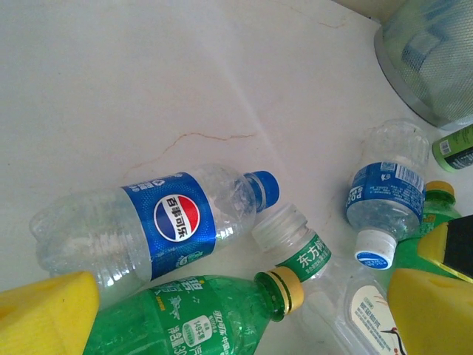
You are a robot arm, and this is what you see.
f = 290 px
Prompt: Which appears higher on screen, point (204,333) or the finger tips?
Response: The finger tips.

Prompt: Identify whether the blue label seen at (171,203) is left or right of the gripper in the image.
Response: Left.

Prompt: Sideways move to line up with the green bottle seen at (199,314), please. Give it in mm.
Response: Left 20 mm.

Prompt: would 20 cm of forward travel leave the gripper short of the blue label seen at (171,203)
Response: No.

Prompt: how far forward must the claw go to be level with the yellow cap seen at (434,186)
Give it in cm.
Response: Roughly 21.2 cm.

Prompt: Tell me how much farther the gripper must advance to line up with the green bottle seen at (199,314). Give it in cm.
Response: Roughly 3.1 cm.

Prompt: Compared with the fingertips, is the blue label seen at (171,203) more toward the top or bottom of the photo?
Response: Top.

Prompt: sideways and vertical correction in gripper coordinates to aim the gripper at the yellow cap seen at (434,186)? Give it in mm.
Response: Right 213 mm, then down 74 mm.

